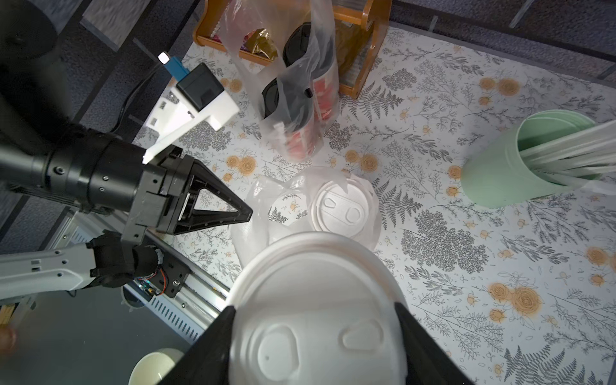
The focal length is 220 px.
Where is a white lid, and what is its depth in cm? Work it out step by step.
Pixel: (315, 293)
Opposite edges: (235, 308), (393, 308)
Span in the image = 393 - 235 = 158 px
Real span ≈ 6.5 cm
Distance = focal length × real span / span in the image = 220 × 6.5 / 158 = 9.1 cm
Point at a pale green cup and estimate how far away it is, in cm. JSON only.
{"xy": [499, 182], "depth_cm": 34.3}
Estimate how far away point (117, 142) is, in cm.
17.9
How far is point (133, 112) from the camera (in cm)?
61.7
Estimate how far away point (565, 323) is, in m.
0.369
